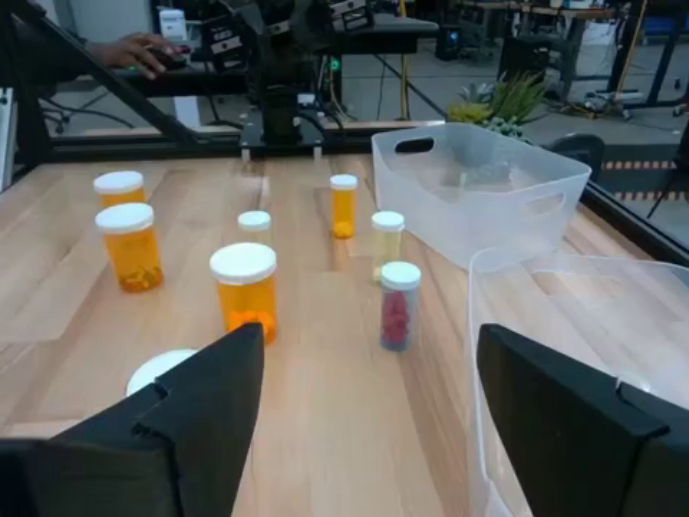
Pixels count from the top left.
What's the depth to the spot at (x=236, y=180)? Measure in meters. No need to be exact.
0.62
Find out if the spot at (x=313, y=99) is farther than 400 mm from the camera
yes
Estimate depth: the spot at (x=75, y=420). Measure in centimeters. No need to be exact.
28
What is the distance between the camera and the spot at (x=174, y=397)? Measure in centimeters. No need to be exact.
7
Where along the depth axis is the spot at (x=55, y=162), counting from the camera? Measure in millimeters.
668
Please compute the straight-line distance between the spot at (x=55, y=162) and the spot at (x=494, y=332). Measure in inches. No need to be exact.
29
